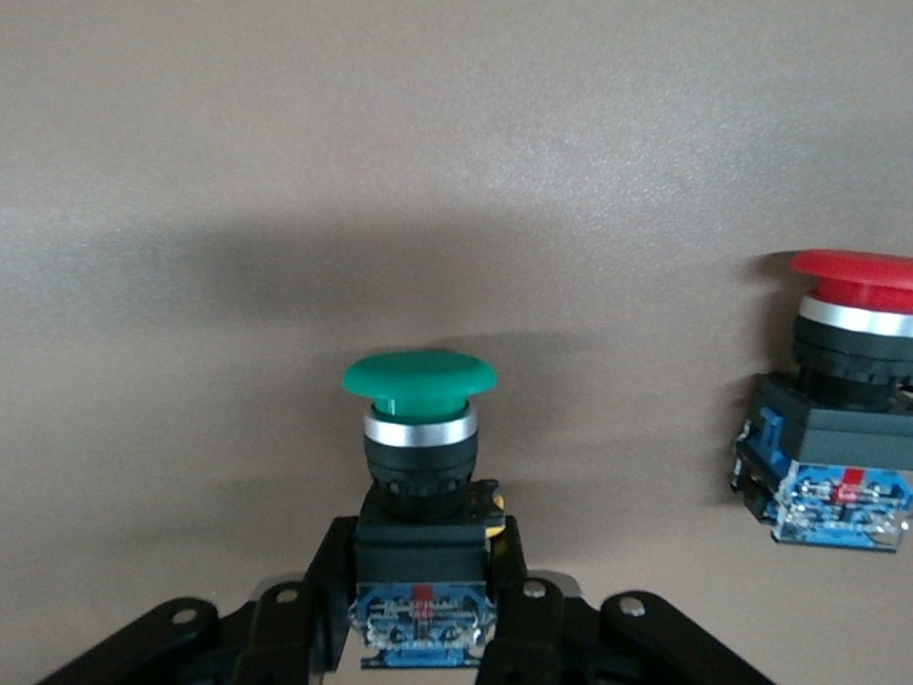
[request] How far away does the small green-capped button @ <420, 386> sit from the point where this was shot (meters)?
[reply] Somewhere near 0.133 m.
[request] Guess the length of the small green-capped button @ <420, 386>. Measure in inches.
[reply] That's around 1.5 in.
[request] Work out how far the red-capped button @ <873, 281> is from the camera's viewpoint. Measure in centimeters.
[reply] About 13.0 cm from the camera.
